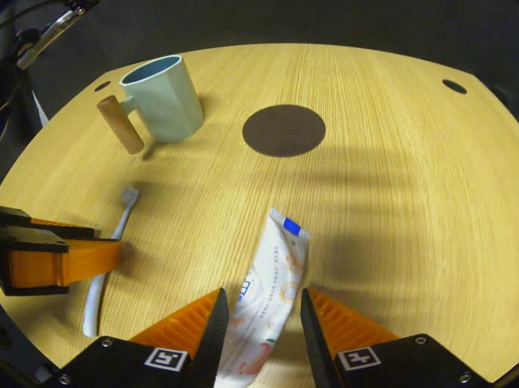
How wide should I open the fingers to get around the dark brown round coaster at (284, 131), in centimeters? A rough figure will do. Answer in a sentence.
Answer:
The estimated width of the dark brown round coaster at (284, 131) is 10 centimeters.
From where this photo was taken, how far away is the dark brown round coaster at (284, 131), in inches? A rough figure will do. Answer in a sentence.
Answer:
In this image, the depth of the dark brown round coaster at (284, 131) is roughly 10 inches.
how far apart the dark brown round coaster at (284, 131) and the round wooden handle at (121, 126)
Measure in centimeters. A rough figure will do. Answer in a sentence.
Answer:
The segment joining the dark brown round coaster at (284, 131) and the round wooden handle at (121, 126) has a length of 19 centimeters.
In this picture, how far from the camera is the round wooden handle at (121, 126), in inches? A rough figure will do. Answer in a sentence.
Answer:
The camera sees the round wooden handle at (121, 126) at a depth of 8 inches.
